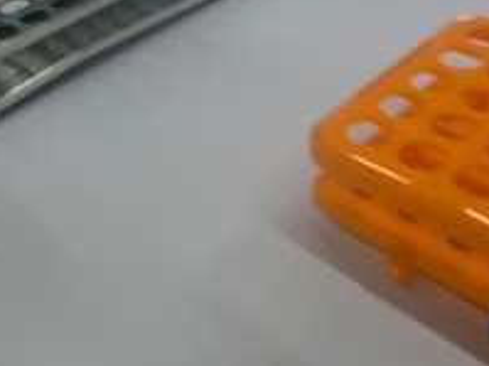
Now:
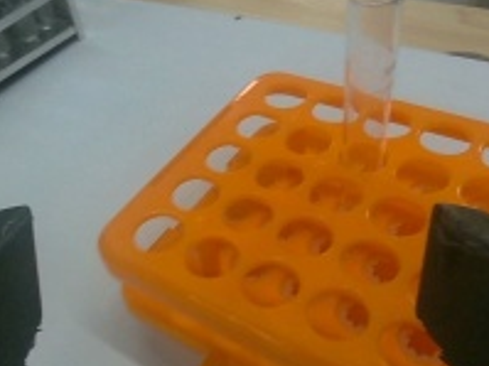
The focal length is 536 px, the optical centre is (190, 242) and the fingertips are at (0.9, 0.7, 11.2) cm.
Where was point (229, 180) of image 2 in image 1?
[434, 99]
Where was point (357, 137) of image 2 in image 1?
out of view
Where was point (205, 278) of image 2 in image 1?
[418, 170]
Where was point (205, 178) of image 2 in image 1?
[410, 94]
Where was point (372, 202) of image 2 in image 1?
out of view
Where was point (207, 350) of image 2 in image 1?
[391, 247]
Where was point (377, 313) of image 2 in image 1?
out of view
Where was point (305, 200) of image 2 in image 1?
out of view
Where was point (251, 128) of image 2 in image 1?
[454, 60]
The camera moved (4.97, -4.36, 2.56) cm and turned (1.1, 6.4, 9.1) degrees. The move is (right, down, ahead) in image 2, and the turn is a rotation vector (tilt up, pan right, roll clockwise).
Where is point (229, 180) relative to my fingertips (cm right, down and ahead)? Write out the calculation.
Same point in image 1: (434, 99)
Lens distortion: small
With the camera's turn undone = (434, 99) rotated by (-1.1, -6.4, -9.1) degrees = (341, 85)
Disparity in x = 341 - 229 = 112 px
Pixels from centre = 341 - 190 = 151 px
Depth = (focal length * move right - pixels from centre * move ahead) / disparity = (536 * 4.97 - 151 * 2.56) / 112 = (2663.92 - 386.56) / 112 = 2277.36 / 112 = 20.3 cm
Right of the camera = (x - centre x) * depth / focal length = (229 - 190) * 20.3 / 536 = 1.5 cm
Down from the camera = (y - centre y) * depth / focal length = (180 - 242) * 20.3 / 536 = -2.3 cm
From the fingertips = (right, down, depth) - fingertips = (1.5, -2.3, 20.3) - (0.9, 0.7, 11.2) = (0.6, -3.0, 9.1) cm
Between the fingers? no
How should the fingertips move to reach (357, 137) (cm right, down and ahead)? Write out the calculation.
Same point in image 1: out of view, so can't triangulate
Depth ≈ 18.7 cm
Right of the camera = (x - centre x) * depth / focal length = (357 - 190) * 18.7 / 536 = 5.8 cm
Down from the camera = (y - centre y) * depth / focal length = (137 - 242) * 18.7 / 536 = -3.7 cm
From the fingertips = (right, down, depth) - fingertips = (5.8, -3.7, 18.7) - (0.9, 0.7, 11.2) = (4.9, -4.4, 7.5) cm
Between the fingers? no
